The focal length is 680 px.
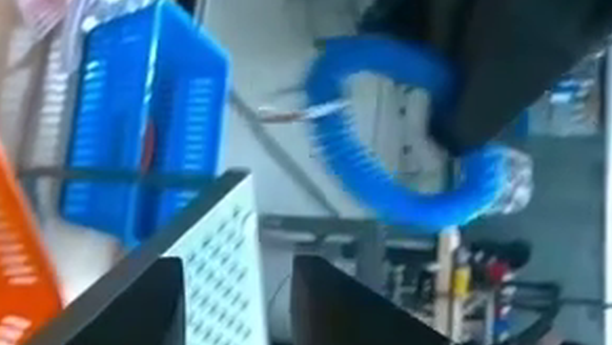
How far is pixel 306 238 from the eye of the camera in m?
3.218

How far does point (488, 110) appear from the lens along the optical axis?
0.621 ft

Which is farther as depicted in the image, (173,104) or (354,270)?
(354,270)

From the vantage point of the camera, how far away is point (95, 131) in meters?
0.402

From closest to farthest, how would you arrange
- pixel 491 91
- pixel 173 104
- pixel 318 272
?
pixel 318 272, pixel 491 91, pixel 173 104

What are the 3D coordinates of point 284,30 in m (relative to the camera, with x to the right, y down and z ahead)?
(-0.108, -0.655, 3.200)

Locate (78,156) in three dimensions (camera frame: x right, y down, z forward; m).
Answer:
(-0.139, -0.010, 0.404)

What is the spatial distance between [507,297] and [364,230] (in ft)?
4.232

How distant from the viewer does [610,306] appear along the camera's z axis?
4066 mm

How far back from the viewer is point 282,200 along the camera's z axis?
10.950 ft

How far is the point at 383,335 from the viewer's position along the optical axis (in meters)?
0.080

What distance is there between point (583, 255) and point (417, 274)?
1546 millimetres

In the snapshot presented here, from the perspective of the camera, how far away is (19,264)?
30.6cm

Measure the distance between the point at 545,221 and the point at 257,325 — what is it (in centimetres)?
428.1

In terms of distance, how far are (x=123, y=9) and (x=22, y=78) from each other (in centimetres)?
9.1

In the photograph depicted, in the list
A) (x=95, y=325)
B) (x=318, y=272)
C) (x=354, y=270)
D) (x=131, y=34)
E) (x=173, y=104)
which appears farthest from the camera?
(x=354, y=270)

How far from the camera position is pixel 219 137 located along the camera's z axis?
1.598 feet

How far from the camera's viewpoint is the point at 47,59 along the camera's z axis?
384mm

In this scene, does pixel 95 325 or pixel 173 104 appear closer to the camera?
pixel 95 325

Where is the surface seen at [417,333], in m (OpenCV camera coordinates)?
(0.013, 0.019, 0.083)

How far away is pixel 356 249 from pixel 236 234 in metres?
2.805

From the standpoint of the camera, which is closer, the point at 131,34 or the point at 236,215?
the point at 236,215

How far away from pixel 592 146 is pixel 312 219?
6.966ft
